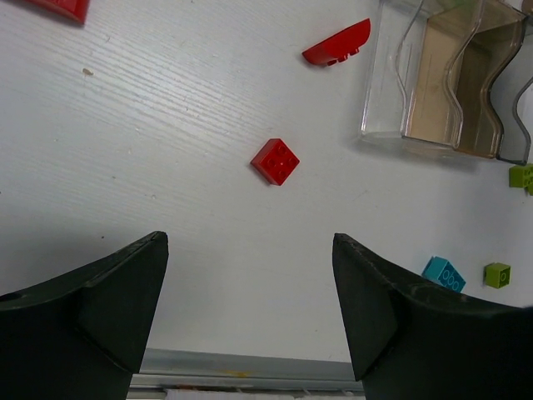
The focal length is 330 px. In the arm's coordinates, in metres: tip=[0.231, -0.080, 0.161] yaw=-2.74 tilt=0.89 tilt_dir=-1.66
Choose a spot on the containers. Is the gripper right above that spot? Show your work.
Containers: at (433, 83)
Spot straight below the gripper: (168, 202)
Offset right in the picture ≈ 0.328 m
Offset up in the picture ≈ 0.129 m
Picture right, in the arm's axes = (cos(yaw), sin(yaw)) = (cos(-2.74), sin(-2.74)) = (-0.920, -0.391)
Picture up, in the arm's axes = (-sin(yaw), cos(yaw)) = (0.391, -0.920)
Move = offset right × picture right + offset up × picture up = 0.328 × (-0.920, -0.391) + 0.129 × (0.391, -0.920) = (-0.251, -0.247) m
Target = tip + move = (0.231, -0.080) + (-0.251, -0.247) = (-0.020, -0.327) m
Distance to move = √((-0.251)² + (-0.247)²) = 0.352 m
Lined up (within 0.02 m)? 0.352 ≥ 0.02, so no
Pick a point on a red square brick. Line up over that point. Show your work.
Red square brick: at (276, 161)
Spot straight below the gripper: (168, 202)
Offset right in the picture ≈ 0.094 m
Offset up in the picture ≈ 0.034 m
Picture right, in the arm's axes = (cos(yaw), sin(yaw)) = (cos(-2.74), sin(-2.74)) = (-0.920, -0.391)
Picture up, in the arm's axes = (-sin(yaw), cos(yaw)) = (0.391, -0.920)
Move = offset right × picture right + offset up × picture up = 0.094 × (-0.920, -0.391) + 0.034 × (0.391, -0.920) = (-0.073, -0.068) m
Target = tip + move = (0.231, -0.080) + (-0.073, -0.068) = (0.158, -0.148) m
Distance to move = √((-0.073)² + (-0.068)²) = 0.100 m
Lined up already (within 0.02 m)? 0.100 ≥ 0.02, so no
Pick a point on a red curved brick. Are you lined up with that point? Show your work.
Red curved brick: at (337, 48)
Spot straight below the gripper: (168, 202)
Offset right in the picture ≈ 0.149 m
Offset up in the picture ≈ 0.137 m
Picture right, in the arm's axes = (cos(yaw), sin(yaw)) = (cos(-2.74), sin(-2.74)) = (-0.920, -0.391)
Picture up, in the arm's axes = (-sin(yaw), cos(yaw)) = (0.391, -0.920)
Move = offset right × picture right + offset up × picture up = 0.149 × (-0.920, -0.391) + 0.137 × (0.391, -0.920) = (-0.084, -0.184) m
Target = tip + move = (0.231, -0.080) + (-0.084, -0.184) = (0.147, -0.264) m
Distance to move = √((-0.084)² + (-0.184)²) = 0.202 m
Lined up (within 0.02 m)? 0.202 ≥ 0.02, so no
